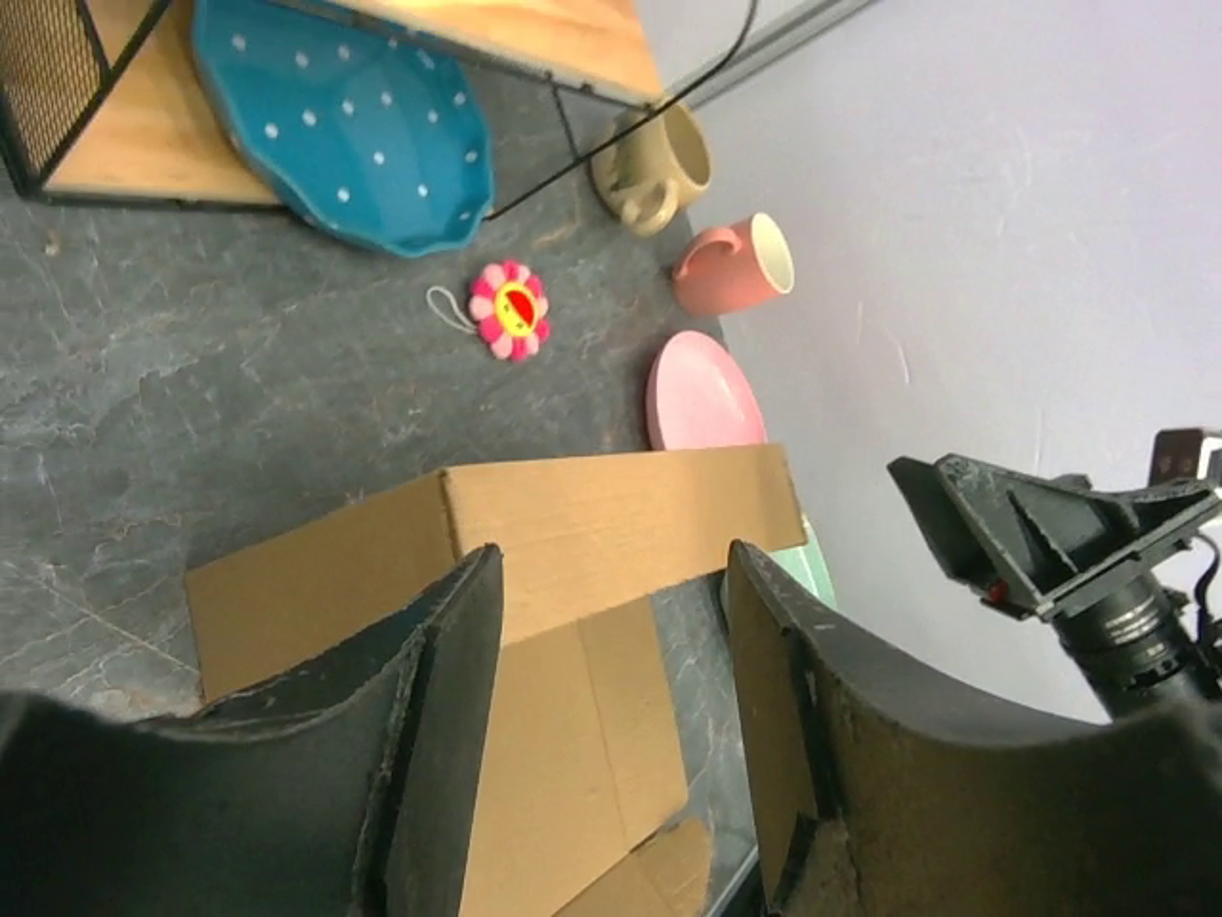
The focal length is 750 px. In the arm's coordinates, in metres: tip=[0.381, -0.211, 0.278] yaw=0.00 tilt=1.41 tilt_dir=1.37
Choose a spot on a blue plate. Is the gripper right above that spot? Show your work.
Blue plate: at (363, 128)
Where the gripper would land: (119, 684)
Error right in the picture ~ 0.039 m
Error up in the picture ~ 0.326 m
Picture right, in the arm's axes = (cos(yaw), sin(yaw)) = (cos(0.00), sin(0.00)) = (1.000, 0.000)
Picture up, in the arm's axes = (-sin(yaw), cos(yaw)) = (0.000, 1.000)
Move = error right * picture right + error up * picture up = 0.039 * (1.000, 0.000) + 0.326 * (0.000, 1.000) = (0.039, 0.326) m
Target = tip + move = (0.381, -0.211) + (0.039, 0.326) = (0.420, 0.115) m
Length of the move = sqrt(0.039**2 + 0.326**2) = 0.328 m
Lined up (within 0.02 m)? 0.328 >= 0.02, so no
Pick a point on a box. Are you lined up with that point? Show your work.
Box: at (583, 782)
Where the gripper would land: (119, 684)
Error right in the picture ~ 0.292 m
Error up in the picture ~ -0.030 m
Picture right, in the arm's axes = (cos(yaw), sin(yaw)) = (cos(0.00), sin(0.00)) = (1.000, 0.000)
Picture up, in the arm's axes = (-sin(yaw), cos(yaw)) = (0.000, 1.000)
Move = error right * picture right + error up * picture up = 0.292 * (1.000, 0.000) + (-0.030) * (0.000, 1.000) = (0.292, -0.030) m
Target = tip + move = (0.381, -0.211) + (0.292, -0.030) = (0.673, -0.241) m
Length of the move = sqrt(0.292**2 + (-0.030)**2) = 0.294 m
Lined up (within 0.02 m)? 0.294 >= 0.02, so no
